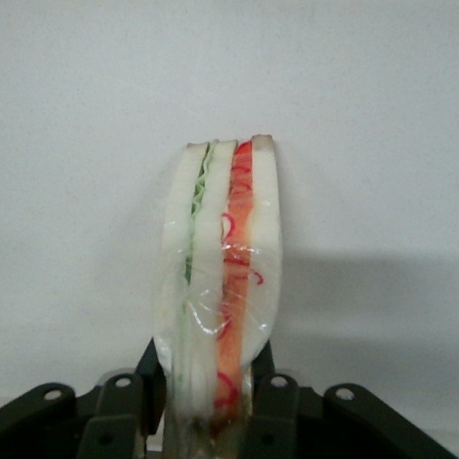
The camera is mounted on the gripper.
How much should the claw move across and up or down to aim at the sandwich near column 219, row 282, in centimetres?

Right 0.4 cm, then up 3.5 cm

If I'm looking through this camera, how far away is the sandwich near column 219, row 282, in centimetres?

14.2 cm

